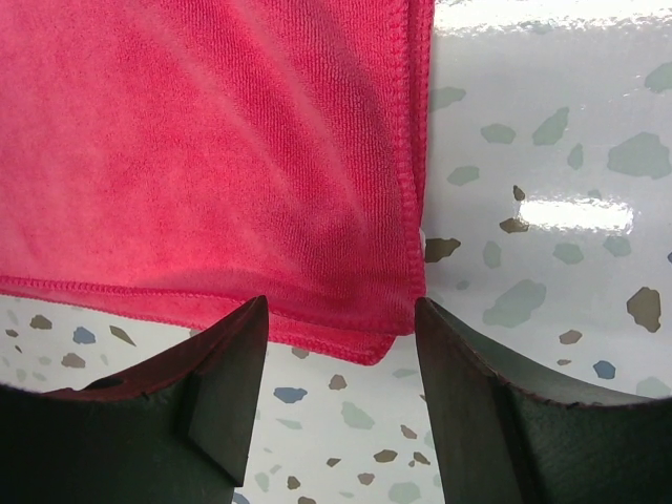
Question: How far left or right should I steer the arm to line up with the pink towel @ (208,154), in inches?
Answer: left by 2.2 in

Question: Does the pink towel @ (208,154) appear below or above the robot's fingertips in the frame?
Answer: above

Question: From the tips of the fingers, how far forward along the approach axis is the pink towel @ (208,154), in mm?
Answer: 62 mm

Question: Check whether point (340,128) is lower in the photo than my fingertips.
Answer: no

